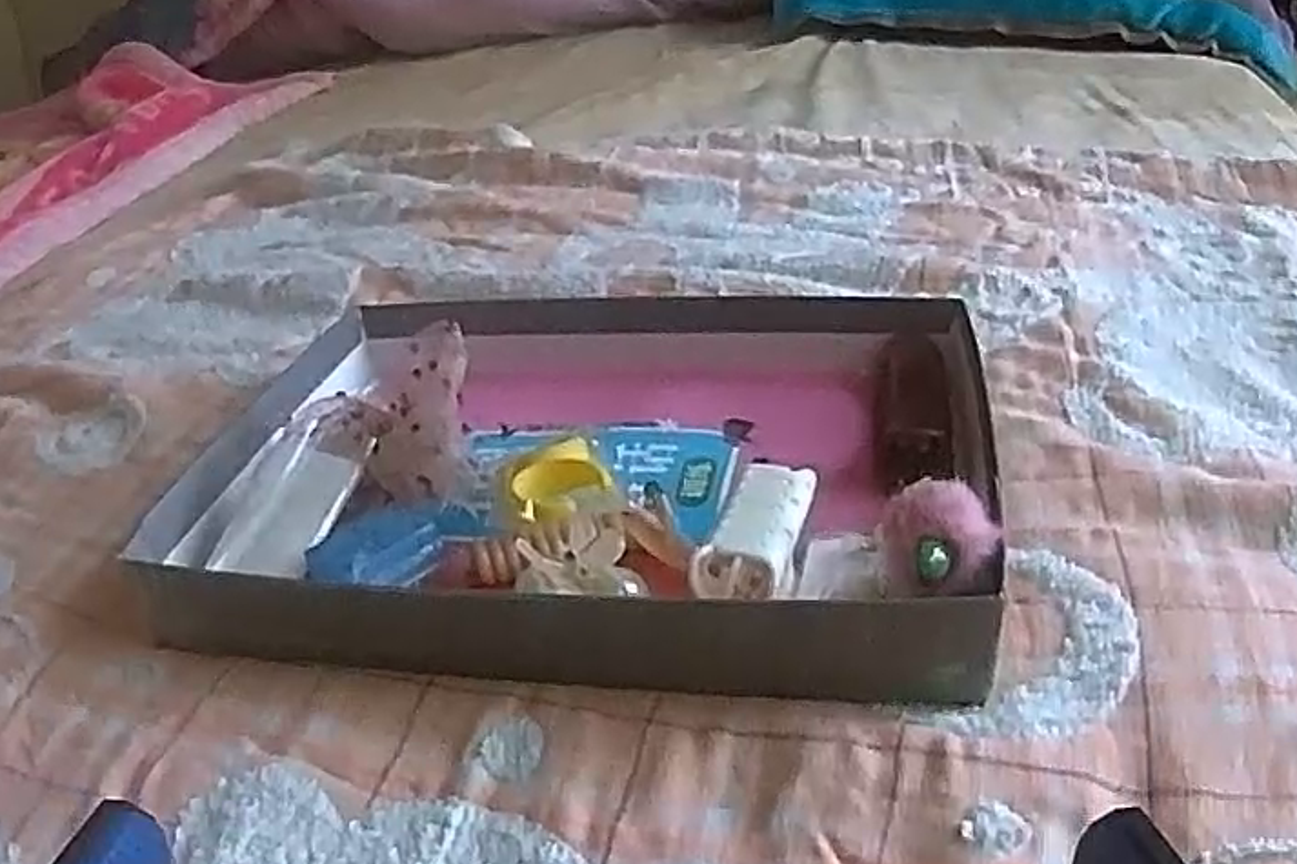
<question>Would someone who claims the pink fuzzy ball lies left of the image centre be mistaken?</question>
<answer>Yes</answer>
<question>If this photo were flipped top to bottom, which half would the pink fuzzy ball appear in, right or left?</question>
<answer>Right</answer>
